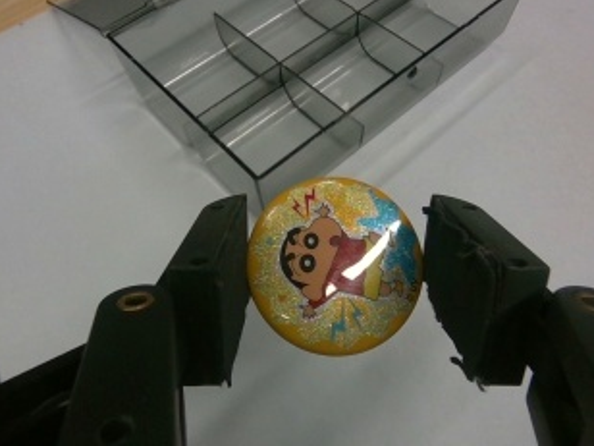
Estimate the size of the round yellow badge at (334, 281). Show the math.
True size ≈ 3.8 cm
Edge pixels: (334, 178), (334, 354)
Apparent size = 354 − 178 = 176 px
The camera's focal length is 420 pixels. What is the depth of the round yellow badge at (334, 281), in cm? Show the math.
Distance = focal length × true size ÷ apparent size = 420 × 3.8 ÷ 176 = 9.1 cm
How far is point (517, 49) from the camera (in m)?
0.254
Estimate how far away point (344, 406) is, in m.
0.167
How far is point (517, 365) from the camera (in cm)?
7.5
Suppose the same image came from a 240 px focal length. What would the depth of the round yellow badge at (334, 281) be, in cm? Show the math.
Distance = focal length × true size ÷ apparent size = 240 × 3.8 ÷ 176 = 5.2 cm
